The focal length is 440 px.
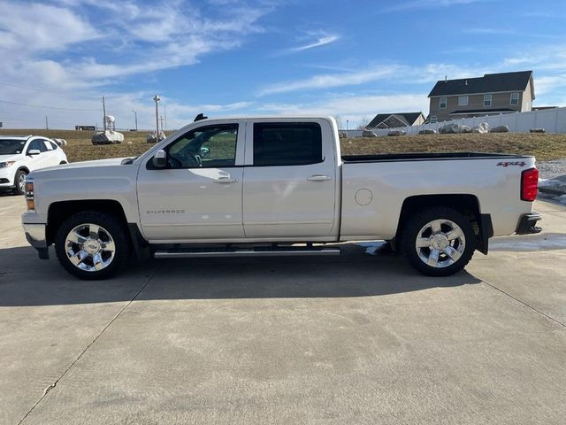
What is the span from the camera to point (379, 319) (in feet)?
13.7

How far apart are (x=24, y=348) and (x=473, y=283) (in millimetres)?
4610

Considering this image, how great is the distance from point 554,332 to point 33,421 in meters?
4.07

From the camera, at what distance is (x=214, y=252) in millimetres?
5227

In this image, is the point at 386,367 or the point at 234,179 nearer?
the point at 386,367

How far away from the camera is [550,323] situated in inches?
159

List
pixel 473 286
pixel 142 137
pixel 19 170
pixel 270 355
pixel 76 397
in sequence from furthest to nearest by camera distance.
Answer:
pixel 142 137 > pixel 19 170 > pixel 473 286 > pixel 270 355 > pixel 76 397

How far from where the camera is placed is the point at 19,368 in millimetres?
3350

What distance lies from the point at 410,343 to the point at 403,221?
2.03 metres

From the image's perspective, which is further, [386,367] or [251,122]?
[251,122]

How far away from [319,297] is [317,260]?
4.80 feet

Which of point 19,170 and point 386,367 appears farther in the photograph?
point 19,170

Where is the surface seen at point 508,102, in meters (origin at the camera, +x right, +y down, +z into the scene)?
(29.79, -14.57, 58.84)

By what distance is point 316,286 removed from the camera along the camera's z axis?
509 centimetres

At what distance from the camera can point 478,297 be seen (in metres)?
4.71

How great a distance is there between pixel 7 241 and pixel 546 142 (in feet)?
81.1

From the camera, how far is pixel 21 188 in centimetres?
1338

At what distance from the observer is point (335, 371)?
10.7ft

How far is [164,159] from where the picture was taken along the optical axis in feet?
16.7

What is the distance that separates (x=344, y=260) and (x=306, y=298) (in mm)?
1615

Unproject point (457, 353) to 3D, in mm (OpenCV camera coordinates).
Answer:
(1378, 1113, 3508)

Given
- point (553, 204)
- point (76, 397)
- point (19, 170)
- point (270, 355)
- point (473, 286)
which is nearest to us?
point (76, 397)

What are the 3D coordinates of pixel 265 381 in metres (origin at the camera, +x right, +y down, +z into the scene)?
(-0.12, 1.20, 3.15)
